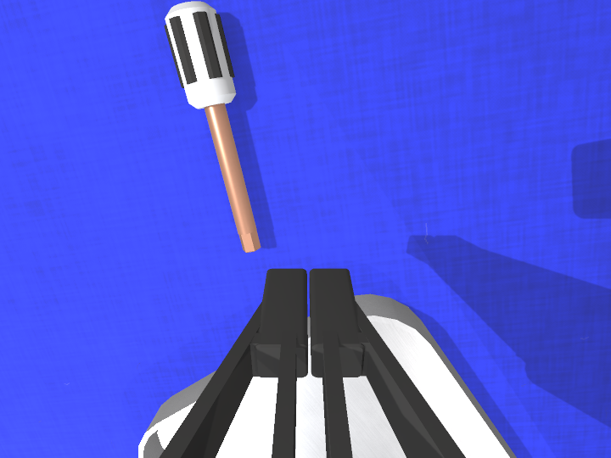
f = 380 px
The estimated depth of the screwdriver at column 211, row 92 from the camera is 16.1 centimetres.
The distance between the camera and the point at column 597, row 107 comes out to 17.1 centimetres.
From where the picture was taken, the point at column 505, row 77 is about 17.0 centimetres away.
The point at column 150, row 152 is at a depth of 19.3 centimetres.
